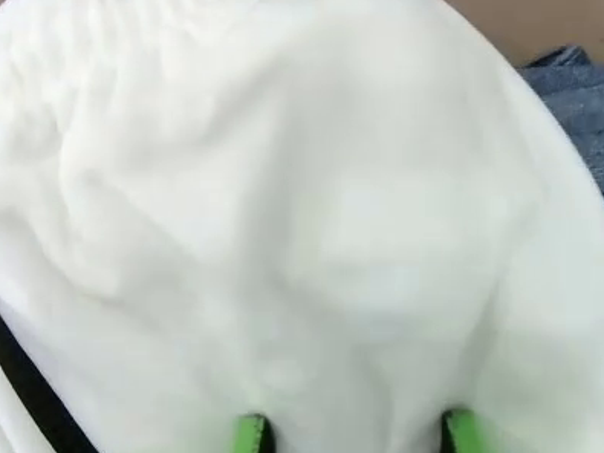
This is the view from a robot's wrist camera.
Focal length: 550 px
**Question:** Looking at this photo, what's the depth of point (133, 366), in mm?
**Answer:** Approx. 117 mm.

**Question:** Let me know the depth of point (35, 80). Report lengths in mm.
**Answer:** Approx. 119 mm.

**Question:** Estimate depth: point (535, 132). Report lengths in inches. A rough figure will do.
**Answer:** Approx. 5 in.

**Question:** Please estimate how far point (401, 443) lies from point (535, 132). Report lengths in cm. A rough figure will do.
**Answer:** Approx. 8 cm.

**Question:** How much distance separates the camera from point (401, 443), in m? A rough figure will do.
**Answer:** Approx. 0.12 m.

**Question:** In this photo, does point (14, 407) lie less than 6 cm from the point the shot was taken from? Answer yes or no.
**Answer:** No.

